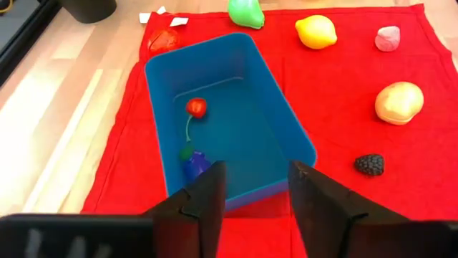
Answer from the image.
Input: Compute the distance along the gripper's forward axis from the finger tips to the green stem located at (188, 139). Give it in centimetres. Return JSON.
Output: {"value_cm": 16.0}
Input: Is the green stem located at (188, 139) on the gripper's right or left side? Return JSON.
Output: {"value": "left"}
